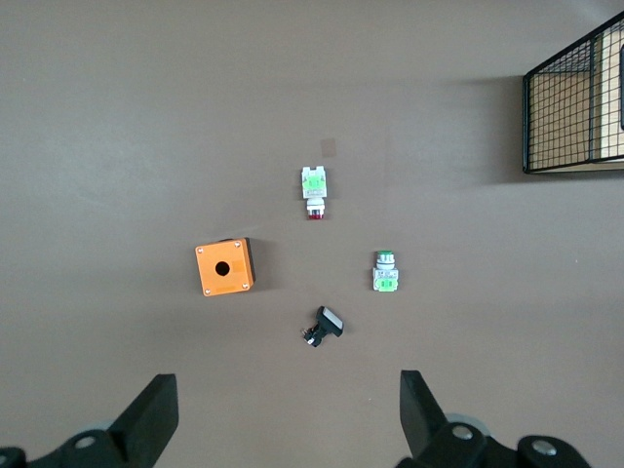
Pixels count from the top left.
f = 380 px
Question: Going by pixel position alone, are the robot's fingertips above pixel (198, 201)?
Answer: No.

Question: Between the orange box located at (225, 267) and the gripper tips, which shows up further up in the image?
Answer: The orange box located at (225, 267).

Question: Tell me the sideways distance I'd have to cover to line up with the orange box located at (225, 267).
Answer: Left by 12.7 centimeters.

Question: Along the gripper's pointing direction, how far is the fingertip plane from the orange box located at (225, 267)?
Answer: About 41.4 centimeters.

